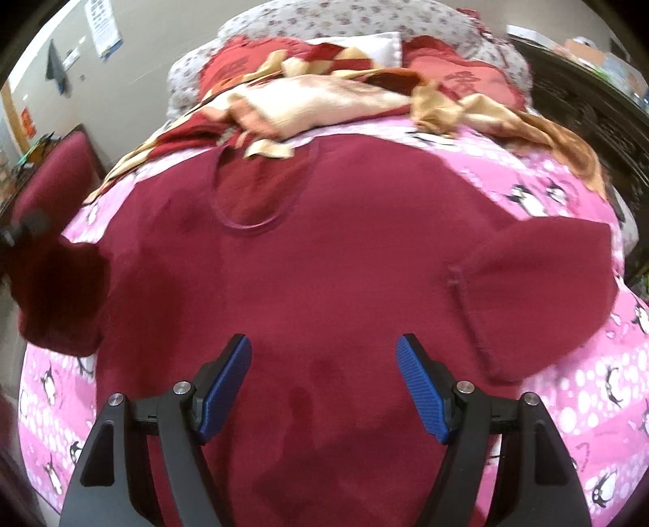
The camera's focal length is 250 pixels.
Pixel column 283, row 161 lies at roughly 8.0 inches from the camera.
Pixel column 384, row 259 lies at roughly 5.8 inches from the camera.
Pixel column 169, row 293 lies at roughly 6.6 inches from the camera.
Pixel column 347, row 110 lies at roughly 9.3 inches from the camera.
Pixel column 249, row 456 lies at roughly 4.7 inches from the camera.
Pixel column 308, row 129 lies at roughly 9.3 inches from the camera.
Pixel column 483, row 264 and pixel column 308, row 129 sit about 8.5 inches from each other.
